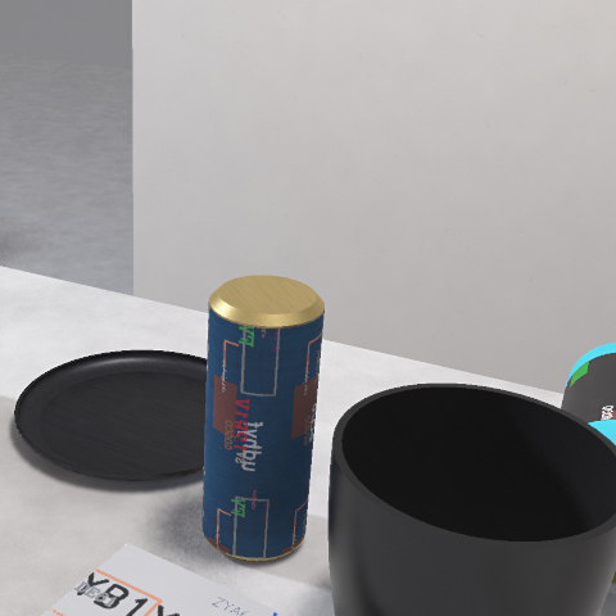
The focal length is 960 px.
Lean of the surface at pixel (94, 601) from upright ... 90 degrees
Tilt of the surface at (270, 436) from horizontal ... 90 degrees
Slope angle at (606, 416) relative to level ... 20 degrees
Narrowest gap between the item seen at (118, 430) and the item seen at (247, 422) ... 24mm
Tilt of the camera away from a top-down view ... 66 degrees
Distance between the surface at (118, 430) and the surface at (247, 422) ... 157mm
